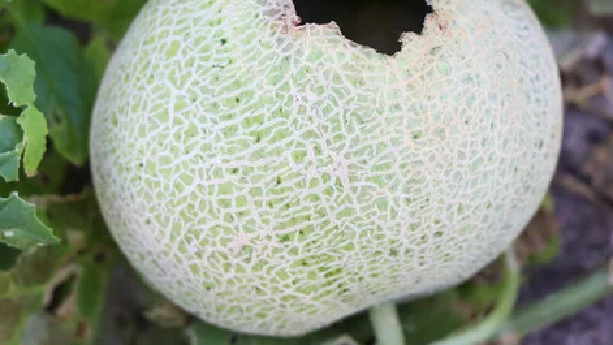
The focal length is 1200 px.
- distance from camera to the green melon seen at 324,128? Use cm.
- 34.9 centimeters.
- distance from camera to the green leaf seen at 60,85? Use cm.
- 41.6 centimeters.
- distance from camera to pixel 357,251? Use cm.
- 36.4 centimeters.
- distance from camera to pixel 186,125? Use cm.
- 35.9 centimeters.
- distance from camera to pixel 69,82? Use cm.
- 42.0 centimeters.
